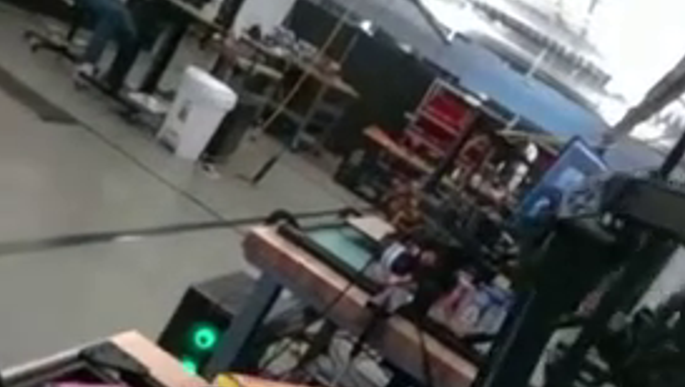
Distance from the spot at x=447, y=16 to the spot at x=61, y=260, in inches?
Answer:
127.4 inches.
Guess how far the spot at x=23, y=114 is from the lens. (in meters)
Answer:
5.139 meters.
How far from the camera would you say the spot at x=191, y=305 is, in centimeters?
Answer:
234.1 centimeters.
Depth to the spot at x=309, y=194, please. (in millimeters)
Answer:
5946 millimeters.
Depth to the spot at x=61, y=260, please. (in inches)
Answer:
136.6 inches.
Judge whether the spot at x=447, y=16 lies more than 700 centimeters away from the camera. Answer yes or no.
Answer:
No.
